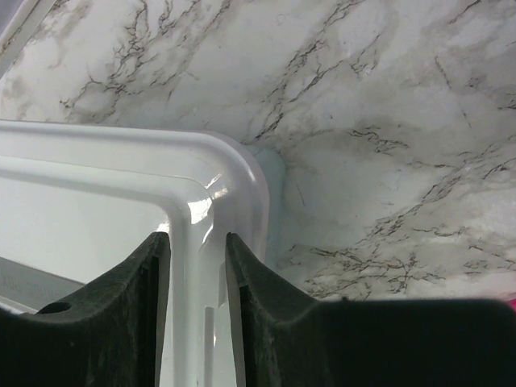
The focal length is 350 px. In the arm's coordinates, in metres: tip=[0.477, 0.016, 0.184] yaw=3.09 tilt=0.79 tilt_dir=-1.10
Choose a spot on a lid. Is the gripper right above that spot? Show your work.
Lid: pixel (39, 195)
Spot straight below the gripper: (208, 232)
Error right in the image ≈ -0.107 m
Error up in the image ≈ 0.009 m
Image right, in the arm's axes = (cos(yaw), sin(yaw)) = (cos(3.09), sin(3.09)) = (-0.999, 0.052)
Image up, in the arm's axes = (-sin(yaw), cos(yaw)) = (-0.052, -0.999)
Move = error right * image right + error up * image up = -0.107 * (-0.999, 0.052) + 0.009 * (-0.052, -0.999) = (0.106, -0.015) m
New position = tip + move = (0.477, 0.016) + (0.106, -0.015) = (0.583, 0.001) m
Length of the move = sqrt(0.106^2 + (-0.015)^2) = 0.107 m
Lined up (within 0.02 m)? 0.107 >= 0.02, so no
